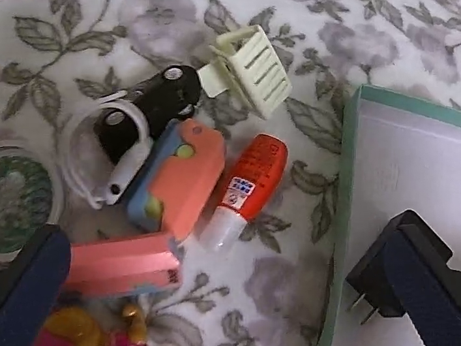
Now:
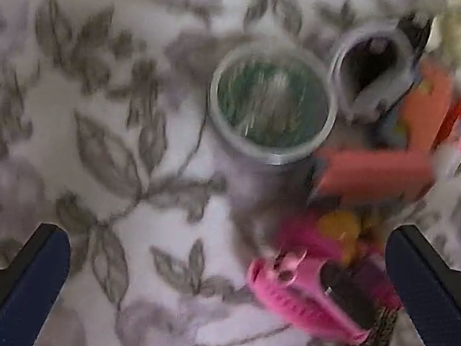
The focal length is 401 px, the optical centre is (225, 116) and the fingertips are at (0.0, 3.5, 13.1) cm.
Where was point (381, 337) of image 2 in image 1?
out of view
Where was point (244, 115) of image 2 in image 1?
out of view
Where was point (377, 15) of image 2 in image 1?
[146, 75]
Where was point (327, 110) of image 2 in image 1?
[51, 204]
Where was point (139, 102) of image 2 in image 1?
out of view
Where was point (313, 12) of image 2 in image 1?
[74, 88]
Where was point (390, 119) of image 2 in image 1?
[139, 197]
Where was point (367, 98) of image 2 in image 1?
[108, 179]
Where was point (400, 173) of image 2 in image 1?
[129, 263]
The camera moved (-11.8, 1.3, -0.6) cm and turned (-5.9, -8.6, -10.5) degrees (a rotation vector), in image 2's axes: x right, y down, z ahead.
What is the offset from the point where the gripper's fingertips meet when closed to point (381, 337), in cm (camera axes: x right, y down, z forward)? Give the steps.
Match in image 1: out of view, so can't triangulate
Estimated depth ≈ 18.0 cm
Right of the camera ≈ 8.4 cm
Down from the camera ≈ 11.8 cm
From the fingertips = (right, down, depth) − fingertips = (8.4, 11.8, 18.0) − (0.0, 3.5, 13.1) = (8.4, 8.3, 4.9) cm
Between the fingers? no
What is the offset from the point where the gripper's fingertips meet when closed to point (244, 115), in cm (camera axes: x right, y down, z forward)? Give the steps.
Match in image 1: out of view, so can't triangulate
Estimated depth ≈ 21.2 cm
Right of the camera = (x − centre x) × depth ÷ focal length = (244 − 225) × 21.2 ÷ 401 = 1.0 cm
Down from the camera = (y − centre y) × depth ÷ focal length = (115 − 116) × 21.2 ÷ 401 = -0.1 cm
From the fingertips = (right, down, depth) − fingertips = (1.0, -0.1, 21.2) − (0.0, 3.5, 13.1) = (1.0, -3.6, 8.1) cm
Between the fingers? no
